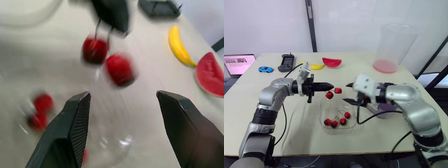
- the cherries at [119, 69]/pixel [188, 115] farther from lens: the cherries at [119, 69]
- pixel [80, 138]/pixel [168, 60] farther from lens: pixel [168, 60]
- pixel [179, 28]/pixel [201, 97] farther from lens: pixel [179, 28]
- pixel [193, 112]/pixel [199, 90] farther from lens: pixel [199, 90]
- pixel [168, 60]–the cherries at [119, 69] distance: 34.6 cm
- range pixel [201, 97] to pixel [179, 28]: 32.1 cm
